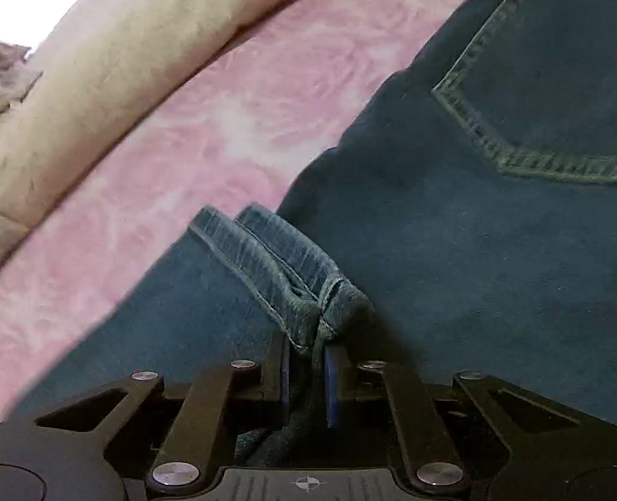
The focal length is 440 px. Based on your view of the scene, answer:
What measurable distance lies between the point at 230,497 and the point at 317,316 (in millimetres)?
85

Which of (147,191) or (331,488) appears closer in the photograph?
(331,488)

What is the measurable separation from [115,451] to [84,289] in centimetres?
35.9

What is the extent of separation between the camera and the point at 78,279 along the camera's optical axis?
393 millimetres

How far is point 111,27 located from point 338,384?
53.7cm

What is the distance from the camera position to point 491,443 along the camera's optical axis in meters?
0.071

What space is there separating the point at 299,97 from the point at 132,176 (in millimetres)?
199

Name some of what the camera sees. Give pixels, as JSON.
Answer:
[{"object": "back pocket", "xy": [597, 77]}]

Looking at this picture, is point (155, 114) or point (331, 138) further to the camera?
point (155, 114)

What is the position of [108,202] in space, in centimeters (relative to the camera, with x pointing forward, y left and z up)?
(43.7, 21.2, 5.0)

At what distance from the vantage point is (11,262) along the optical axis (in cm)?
49.6

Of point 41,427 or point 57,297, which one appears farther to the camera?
point 57,297

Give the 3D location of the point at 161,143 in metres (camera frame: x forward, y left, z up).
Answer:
(0.447, 0.157, 0.113)

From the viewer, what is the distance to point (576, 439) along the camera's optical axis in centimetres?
6.3

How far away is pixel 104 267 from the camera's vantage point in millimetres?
381

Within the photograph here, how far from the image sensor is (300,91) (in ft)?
1.252

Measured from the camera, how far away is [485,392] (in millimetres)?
84

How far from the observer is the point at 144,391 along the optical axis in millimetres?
82
